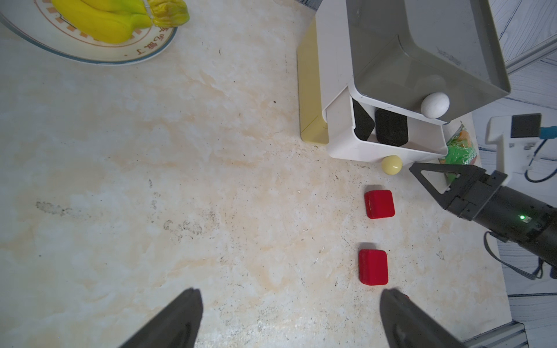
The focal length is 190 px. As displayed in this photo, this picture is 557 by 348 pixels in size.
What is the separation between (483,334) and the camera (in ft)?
1.58

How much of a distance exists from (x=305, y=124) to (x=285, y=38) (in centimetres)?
18.3

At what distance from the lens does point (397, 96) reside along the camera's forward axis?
0.778 ft

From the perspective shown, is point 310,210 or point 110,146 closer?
point 110,146

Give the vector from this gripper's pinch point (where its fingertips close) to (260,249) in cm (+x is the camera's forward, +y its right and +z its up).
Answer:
(20.3, -3.8, -4.3)

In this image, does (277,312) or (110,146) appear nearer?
(110,146)

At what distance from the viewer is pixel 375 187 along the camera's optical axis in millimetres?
420

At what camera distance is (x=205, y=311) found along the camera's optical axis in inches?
10.06

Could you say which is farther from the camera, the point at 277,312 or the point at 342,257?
the point at 342,257

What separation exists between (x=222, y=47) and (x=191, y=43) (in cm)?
4.9

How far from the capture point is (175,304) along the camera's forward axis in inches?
3.20

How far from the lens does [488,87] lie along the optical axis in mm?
227

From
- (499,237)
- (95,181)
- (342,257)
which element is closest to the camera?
(95,181)

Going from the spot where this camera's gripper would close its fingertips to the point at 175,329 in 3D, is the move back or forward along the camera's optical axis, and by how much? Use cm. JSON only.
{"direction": "back", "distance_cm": 1.7}

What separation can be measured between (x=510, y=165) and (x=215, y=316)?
423 mm

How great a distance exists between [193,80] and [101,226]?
0.730 feet

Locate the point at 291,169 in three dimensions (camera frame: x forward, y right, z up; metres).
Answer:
(0.345, 0.011, 0.025)

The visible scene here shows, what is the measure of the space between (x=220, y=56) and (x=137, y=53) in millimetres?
118

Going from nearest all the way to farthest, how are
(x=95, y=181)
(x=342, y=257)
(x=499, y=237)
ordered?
(x=95, y=181) < (x=499, y=237) < (x=342, y=257)

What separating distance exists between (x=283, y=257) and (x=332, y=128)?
0.660ft

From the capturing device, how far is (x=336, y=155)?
0.973 feet

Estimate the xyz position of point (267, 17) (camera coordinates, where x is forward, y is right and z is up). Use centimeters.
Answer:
(38.3, -3.6, 30.8)

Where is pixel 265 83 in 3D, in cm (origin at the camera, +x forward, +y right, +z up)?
(35.5, -3.5, 17.3)

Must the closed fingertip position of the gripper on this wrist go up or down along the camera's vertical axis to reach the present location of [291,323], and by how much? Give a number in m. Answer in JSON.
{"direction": "down", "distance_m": 0.147}

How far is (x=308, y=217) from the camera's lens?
13.48 inches

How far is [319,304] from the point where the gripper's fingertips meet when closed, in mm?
268

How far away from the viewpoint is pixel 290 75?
1.253 ft
